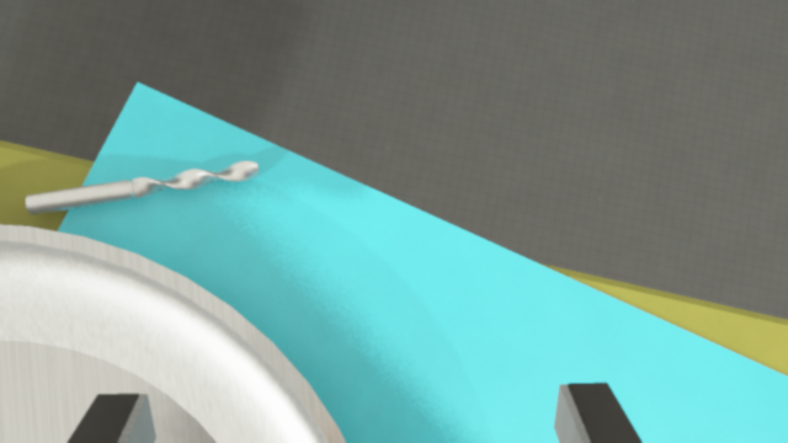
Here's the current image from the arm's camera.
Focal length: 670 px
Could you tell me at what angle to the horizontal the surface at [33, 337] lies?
13 degrees
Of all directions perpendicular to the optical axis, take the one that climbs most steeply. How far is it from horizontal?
10 degrees
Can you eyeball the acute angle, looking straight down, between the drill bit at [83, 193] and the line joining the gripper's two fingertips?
10 degrees
